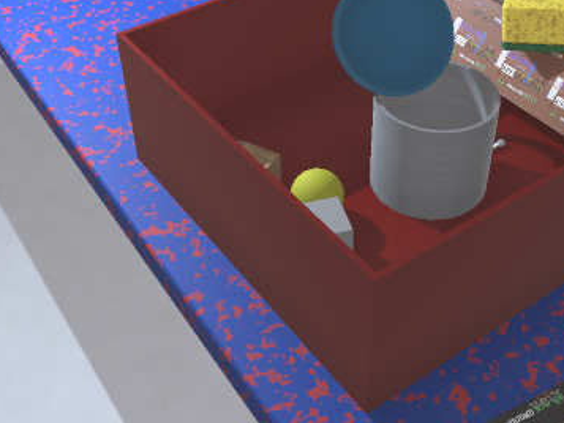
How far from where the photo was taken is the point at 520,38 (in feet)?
2.10

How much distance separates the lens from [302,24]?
722mm

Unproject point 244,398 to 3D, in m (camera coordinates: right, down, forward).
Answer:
(-0.024, 0.120, 0.564)

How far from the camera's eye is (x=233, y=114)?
28.97 inches

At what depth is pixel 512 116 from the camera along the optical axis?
731 mm

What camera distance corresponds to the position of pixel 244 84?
0.72 m

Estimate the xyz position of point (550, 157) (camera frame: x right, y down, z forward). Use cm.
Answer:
(22.0, -4.5, 69.0)

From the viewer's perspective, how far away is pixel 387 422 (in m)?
0.52

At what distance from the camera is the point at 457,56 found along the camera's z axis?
0.71m

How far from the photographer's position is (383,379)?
0.51 meters

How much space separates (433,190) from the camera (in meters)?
0.62
